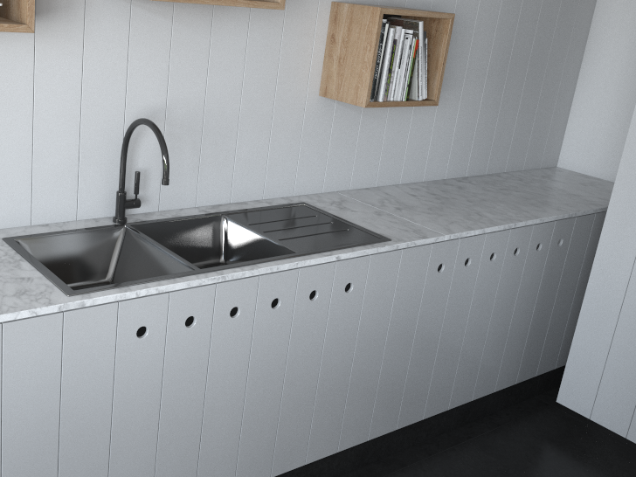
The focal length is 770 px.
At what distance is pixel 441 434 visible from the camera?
3.22 metres

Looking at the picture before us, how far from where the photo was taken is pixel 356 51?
277 centimetres

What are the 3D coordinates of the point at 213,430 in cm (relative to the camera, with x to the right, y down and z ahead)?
(-31, 58, 231)

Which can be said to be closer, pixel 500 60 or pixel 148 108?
pixel 148 108

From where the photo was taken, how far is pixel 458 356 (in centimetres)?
310

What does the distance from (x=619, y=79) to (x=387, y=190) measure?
1.45m

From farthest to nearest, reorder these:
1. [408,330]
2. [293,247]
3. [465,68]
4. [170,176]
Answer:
[465,68], [408,330], [170,176], [293,247]

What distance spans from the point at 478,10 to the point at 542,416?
1.77 meters

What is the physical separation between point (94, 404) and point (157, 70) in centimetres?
108

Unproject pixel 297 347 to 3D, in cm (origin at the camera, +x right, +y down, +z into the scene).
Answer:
(-7, 34, 244)

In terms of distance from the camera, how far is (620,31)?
3.92 metres

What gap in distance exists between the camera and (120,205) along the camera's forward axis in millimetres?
2419

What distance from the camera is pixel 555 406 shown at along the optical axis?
3597 millimetres

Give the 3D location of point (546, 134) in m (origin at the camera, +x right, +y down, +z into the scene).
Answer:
(1.15, -0.53, 4.08)

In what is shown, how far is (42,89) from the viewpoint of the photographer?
7.17 ft

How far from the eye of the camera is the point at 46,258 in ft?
7.32

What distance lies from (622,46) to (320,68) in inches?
70.9

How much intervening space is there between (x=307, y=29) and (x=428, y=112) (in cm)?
82

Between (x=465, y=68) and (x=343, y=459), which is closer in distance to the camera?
(x=343, y=459)

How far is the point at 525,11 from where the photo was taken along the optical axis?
3.63 metres

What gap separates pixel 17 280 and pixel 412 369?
155cm

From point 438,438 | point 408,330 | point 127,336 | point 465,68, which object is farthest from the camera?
point 465,68

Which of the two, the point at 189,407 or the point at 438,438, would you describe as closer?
the point at 189,407
